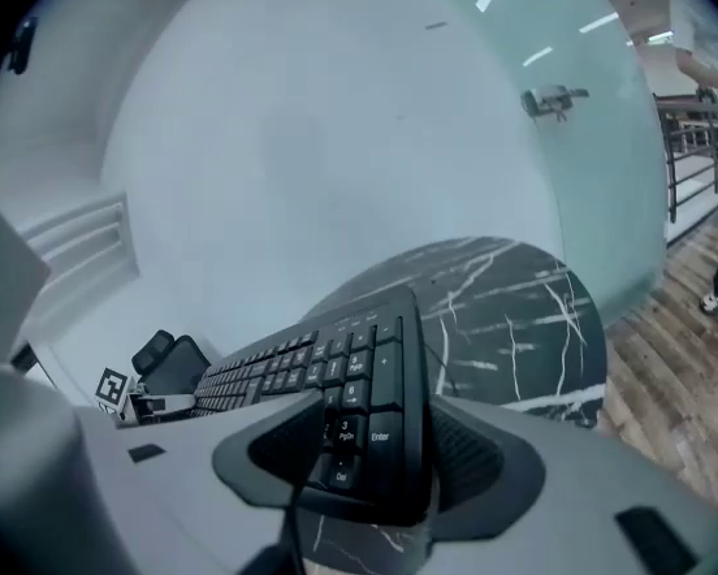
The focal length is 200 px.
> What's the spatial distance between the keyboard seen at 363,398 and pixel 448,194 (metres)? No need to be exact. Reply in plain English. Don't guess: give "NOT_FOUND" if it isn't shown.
The estimated distance from pixel 448,194 to the keyboard seen at 363,398 is 0.72 m.
